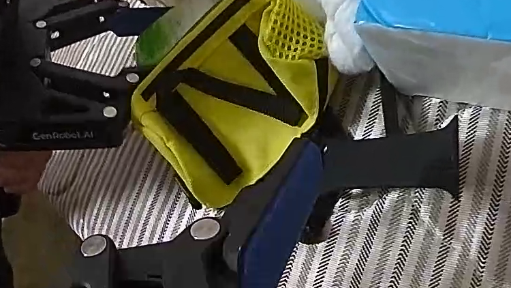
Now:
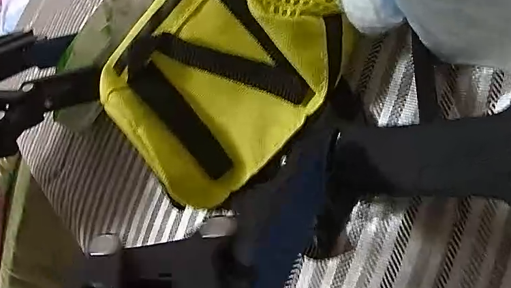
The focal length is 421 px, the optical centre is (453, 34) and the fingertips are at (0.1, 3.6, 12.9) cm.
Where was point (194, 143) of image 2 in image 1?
[210, 155]
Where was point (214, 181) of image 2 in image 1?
[227, 185]
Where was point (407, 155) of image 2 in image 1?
[377, 159]
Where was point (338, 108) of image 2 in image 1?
[324, 127]
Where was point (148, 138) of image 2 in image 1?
[176, 151]
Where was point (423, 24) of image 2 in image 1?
[388, 68]
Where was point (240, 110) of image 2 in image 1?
[249, 129]
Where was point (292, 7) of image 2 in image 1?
[292, 53]
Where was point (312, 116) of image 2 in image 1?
[306, 133]
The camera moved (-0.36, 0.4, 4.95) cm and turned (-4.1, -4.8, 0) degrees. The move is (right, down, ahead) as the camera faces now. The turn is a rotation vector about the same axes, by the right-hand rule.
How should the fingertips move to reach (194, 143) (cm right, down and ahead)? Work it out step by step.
Match in image 1: (210, 155)
Lens distortion: significant, but it mostly cancels in the depth
Corrected for the turn = (210, 155) rotated by (4.1, 4.8, 0) degrees = (259, 119)
Disparity in x = 259 − 194 = 65 px
Pixels from centre = 259 − 453 = -194 px
Depth = (focal length × move right − pixels from centre × move ahead) ÷ disparity = (421 × (-0.36) − (-194) × 4.95) ÷ 65 = (-151.56 − (-960.3)) ÷ 65 = 808.74 ÷ 65 = 12.4 cm
Right of the camera ≈ -9.1 cm
Down from the camera ≈ 3.8 cm
Offset = (right, down, depth) − fingertips = (-9.1, 3.8, 12.4) − (0.1, 3.6, 12.9) = (-9.2, 0.2, -0.5) cm
Would the fingertips close on that exact spot? no
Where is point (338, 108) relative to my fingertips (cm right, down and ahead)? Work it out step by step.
Match in image 1: (324, 127)
Lens distortion: too large to triangulate
Depth ≈ 14.0 cm
Right of the camera = (x − centre x) × depth ÷ focal length = (338 − 453) × 14.0 ÷ 421 = -3.8 cm
Down from the camera = (y − centre y) × depth ÷ focal length = (108 − 34) × 14.0 ÷ 421 = 2.5 cm
Offset = (right, down, depth) − fingertips = (-3.8, 2.5, 14.0) − (0.1, 3.6, 12.9) = (-3.9, -1.1, 1.1) cm
Would the fingertips close on that exact spot? maybe
